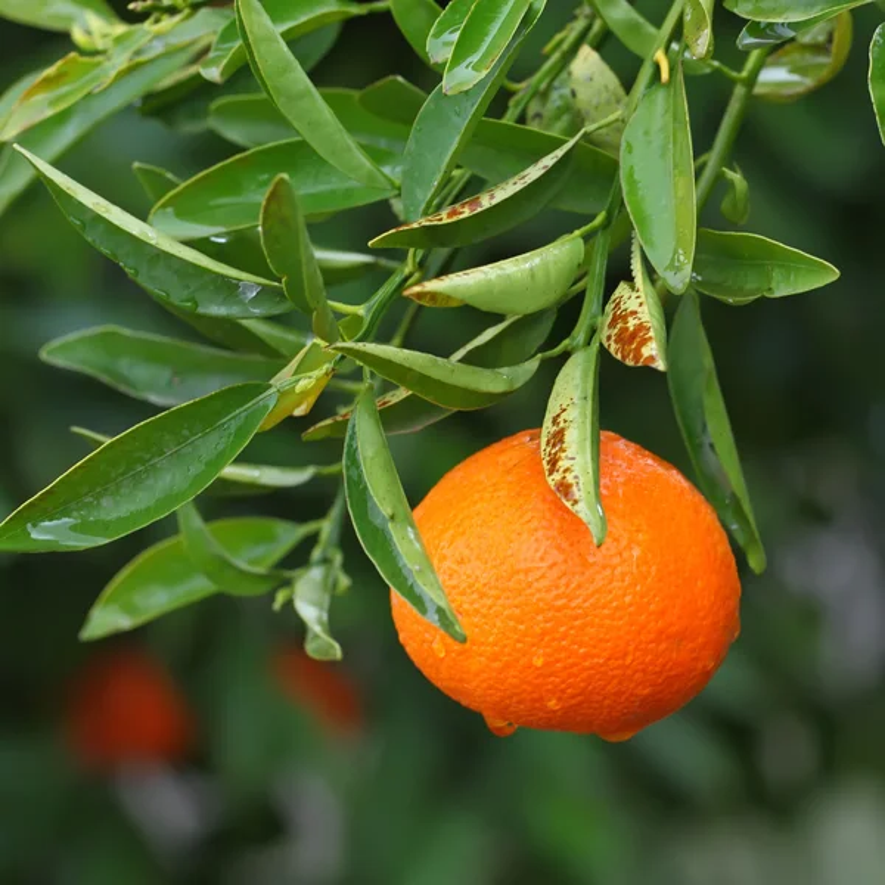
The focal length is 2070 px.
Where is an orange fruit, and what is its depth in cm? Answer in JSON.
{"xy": [574, 593], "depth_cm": 40.3}
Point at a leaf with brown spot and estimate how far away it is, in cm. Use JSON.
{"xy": [575, 438], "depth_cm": 37.5}
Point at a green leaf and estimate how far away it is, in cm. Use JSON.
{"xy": [708, 428], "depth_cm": 44.2}
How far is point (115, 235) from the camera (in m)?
0.387
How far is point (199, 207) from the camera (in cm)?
43.9
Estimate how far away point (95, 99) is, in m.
0.487
